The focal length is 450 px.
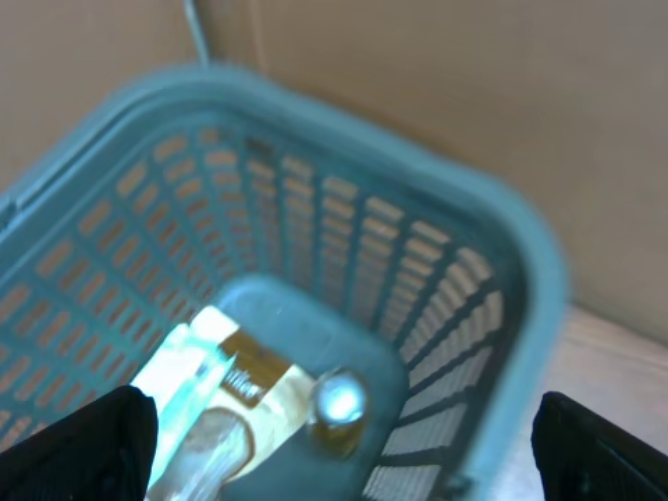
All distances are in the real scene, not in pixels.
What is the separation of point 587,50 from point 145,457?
0.35 meters

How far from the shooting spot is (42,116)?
1.493ft

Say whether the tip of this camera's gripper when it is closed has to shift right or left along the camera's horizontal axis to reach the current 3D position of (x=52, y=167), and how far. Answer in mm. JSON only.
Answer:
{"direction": "left", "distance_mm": 170}

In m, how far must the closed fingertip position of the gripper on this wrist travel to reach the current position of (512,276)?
0.19

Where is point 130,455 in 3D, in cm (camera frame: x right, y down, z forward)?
(-4.0, 4.0, 8.8)

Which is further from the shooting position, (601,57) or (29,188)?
(601,57)

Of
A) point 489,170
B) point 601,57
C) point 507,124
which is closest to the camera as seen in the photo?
point 601,57

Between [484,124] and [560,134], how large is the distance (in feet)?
0.21

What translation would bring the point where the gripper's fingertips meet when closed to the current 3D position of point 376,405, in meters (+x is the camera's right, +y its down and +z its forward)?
(0.041, 0.120, 0.351)

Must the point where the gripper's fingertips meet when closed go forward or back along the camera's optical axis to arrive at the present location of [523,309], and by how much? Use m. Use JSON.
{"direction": "forward", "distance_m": 0.138}

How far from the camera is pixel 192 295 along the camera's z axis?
452 millimetres

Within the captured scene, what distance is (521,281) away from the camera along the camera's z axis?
24.5 cm

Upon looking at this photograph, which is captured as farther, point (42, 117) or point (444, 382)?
point (42, 117)

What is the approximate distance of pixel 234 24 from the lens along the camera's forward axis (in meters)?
0.49

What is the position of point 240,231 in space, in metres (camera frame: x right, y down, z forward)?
(-0.090, -0.018, 0.438)

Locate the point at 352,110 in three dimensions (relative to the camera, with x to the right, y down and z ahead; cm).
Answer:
(2.1, -15.1, 48.9)

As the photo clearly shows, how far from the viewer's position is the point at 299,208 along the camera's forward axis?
36.7 cm

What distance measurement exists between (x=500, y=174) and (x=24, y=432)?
45.8cm

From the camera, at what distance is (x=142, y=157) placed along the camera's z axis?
1.043ft

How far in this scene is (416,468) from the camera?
0.26 meters

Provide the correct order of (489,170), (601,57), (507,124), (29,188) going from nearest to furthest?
1. (29,188)
2. (601,57)
3. (507,124)
4. (489,170)

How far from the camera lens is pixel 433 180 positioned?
27.1 centimetres

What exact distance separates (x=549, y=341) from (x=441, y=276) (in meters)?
0.11

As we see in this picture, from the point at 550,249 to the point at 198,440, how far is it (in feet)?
1.08

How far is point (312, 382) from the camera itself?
0.45 m

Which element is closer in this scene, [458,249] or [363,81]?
[458,249]

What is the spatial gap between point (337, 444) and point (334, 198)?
0.663ft
